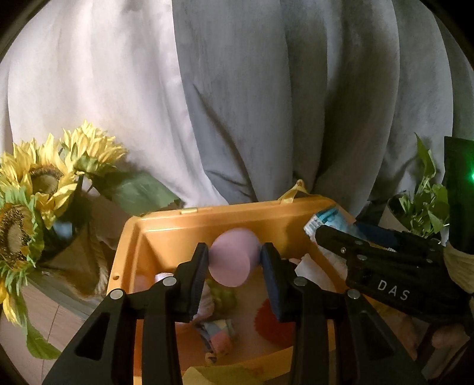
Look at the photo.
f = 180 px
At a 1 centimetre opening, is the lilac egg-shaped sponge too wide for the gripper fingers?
yes
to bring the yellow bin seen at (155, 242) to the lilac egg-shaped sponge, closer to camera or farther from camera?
closer
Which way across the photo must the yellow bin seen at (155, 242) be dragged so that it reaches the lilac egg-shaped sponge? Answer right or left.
right
